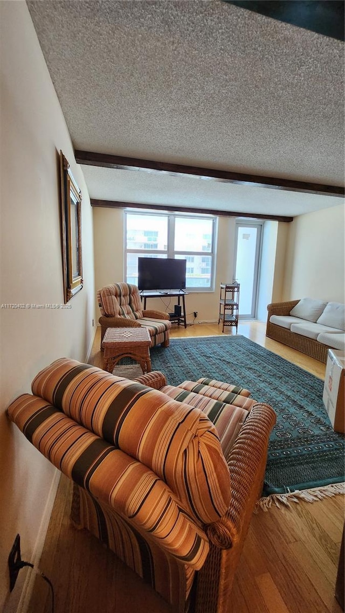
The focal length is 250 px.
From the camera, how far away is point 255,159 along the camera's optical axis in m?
2.57

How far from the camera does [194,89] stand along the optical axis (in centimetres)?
153

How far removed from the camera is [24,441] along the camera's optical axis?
1.00m

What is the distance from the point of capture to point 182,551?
580 millimetres

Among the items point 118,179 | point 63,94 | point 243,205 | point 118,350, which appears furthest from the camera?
point 243,205

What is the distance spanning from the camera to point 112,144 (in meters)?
2.32

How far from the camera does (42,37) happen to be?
119 centimetres

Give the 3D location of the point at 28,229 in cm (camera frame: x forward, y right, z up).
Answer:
(101, -60, 32)

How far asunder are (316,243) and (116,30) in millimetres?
4450

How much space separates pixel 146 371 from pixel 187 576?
186 cm

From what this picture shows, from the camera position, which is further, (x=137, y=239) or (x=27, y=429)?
(x=137, y=239)

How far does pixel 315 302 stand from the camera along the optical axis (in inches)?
163

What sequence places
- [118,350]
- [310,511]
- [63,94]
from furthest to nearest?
[118,350], [63,94], [310,511]

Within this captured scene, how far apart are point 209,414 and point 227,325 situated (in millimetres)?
3733

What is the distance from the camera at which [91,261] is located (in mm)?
4051

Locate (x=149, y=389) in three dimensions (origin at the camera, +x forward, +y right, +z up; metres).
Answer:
(0.72, -0.07, -0.24)

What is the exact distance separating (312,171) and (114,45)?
98.6 inches

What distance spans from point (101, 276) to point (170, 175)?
251cm

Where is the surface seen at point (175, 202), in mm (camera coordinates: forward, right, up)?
(4336, 52, 1840)

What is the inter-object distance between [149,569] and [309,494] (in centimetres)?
101

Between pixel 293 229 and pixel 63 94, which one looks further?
pixel 293 229

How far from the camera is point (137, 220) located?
4.91m

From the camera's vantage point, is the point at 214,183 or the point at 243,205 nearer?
the point at 214,183
